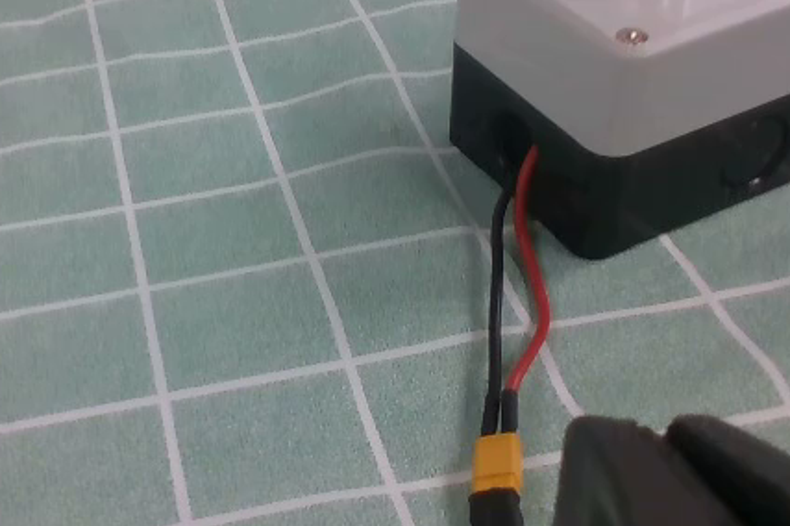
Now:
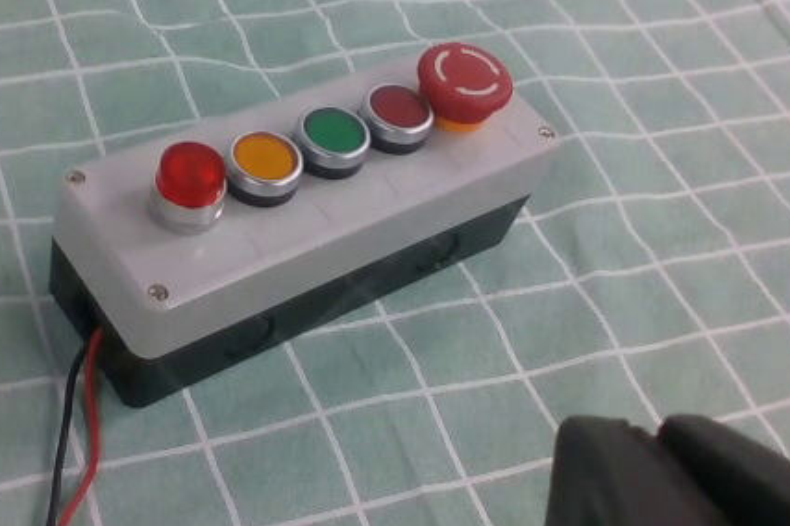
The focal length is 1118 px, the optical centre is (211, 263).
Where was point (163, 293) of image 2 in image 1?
[640, 36]
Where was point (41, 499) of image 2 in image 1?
[475, 362]
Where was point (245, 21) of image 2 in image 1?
out of view
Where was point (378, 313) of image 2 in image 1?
out of view
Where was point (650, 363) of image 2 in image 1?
out of view
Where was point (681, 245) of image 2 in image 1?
out of view
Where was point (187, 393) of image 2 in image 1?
[668, 240]
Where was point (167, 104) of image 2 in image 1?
out of view
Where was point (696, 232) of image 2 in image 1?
out of view
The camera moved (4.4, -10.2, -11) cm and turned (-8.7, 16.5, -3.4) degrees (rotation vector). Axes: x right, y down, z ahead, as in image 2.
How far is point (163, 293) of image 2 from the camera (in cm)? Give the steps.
Same point in image 1: (640, 36)
Lens distortion: small
With the camera's turn undone = (640, 36) rotated by (8.7, -16.5, 3.4) degrees = (325, -111)
Parallax in y = -111 − 293 = -404 px
Pixels from centre = -111 − 263 = -374 px
Depth = (focal length × move down − pixels from centre × move ahead) ÷ parallax = (1118 × (-10.2) − (-374) × (-11)) ÷ (-404) = (-11403.6 − 4114) ÷ (-404) = -15517.6 ÷ (-404) = 38.4 cm
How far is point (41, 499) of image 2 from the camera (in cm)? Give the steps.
Same point in image 1: (475, 362)
Lens distortion: small
With the camera's turn undone = (475, 362) rotated by (8.7, -16.5, 3.4) degrees = (146, 196)
Parallax in y = 196 − 499 = -303 px
Pixels from centre = 196 − 263 = -67 px
Depth = (focal length × move down − pixels from centre × move ahead) ÷ parallax = (1118 × (-10.2) − (-67) × (-11)) ÷ (-303) = (-11403.6 − 737) ÷ (-303) = -12140.6 ÷ (-303) = 40.1 cm
